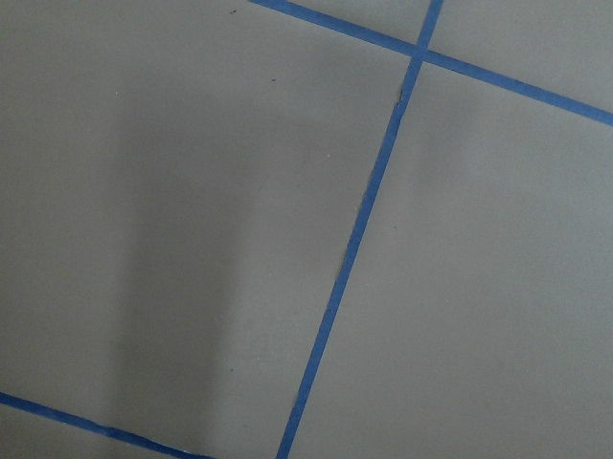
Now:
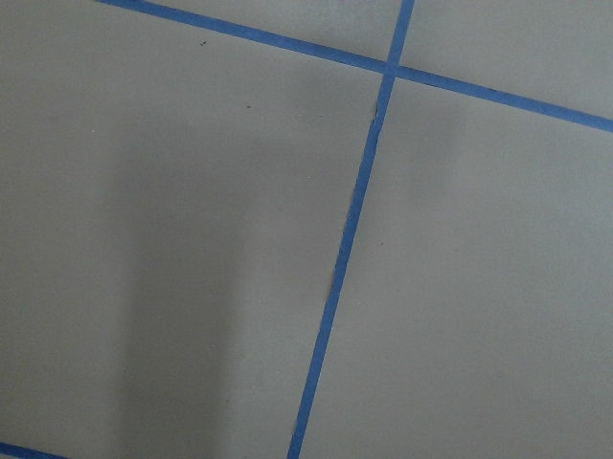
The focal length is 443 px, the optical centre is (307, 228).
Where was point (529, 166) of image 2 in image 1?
[547, 161]
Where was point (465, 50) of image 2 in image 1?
[495, 39]
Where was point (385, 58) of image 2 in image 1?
[414, 41]
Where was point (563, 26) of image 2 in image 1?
[595, 23]
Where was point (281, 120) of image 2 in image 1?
[305, 96]
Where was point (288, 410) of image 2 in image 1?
[290, 383]
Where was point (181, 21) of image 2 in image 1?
out of view
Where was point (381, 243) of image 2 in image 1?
[395, 226]
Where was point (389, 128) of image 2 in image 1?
[412, 112]
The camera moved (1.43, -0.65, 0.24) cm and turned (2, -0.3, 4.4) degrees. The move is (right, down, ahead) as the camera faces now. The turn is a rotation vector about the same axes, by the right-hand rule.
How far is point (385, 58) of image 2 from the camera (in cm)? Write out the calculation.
In image 1: (414, 41)
Lens distortion: small
With the camera's turn undone = (414, 41) rotated by (-2, 0.3, -4.4) degrees = (401, 51)
Disparity in x = 401 − 385 = 16 px
Pixels from centre = 401 − 307 = 94 px
Depth = (focal length × move right − pixels from centre × move ahead) / disparity = (443 × 1.43 − 94 × 0.24) / 16 = (633.49 − 22.56) / 16 = 610.93 / 16 = 38.2 cm
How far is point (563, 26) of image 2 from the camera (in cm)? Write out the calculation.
In image 1: (595, 23)
Lens distortion: small
With the camera's turn undone = (595, 23) rotated by (-2, 0.3, -4.4) degrees = (578, 20)
Disparity in x = 578 − 563 = 15 px
Pixels from centre = 578 − 307 = 271 px
Depth = (focal length × move right − pixels from centre × move ahead) / disparity = (443 × 1.43 − 271 × 0.24) / 15 = (633.49 − 65.04) / 15 = 568.45 / 15 = 37.9 cm
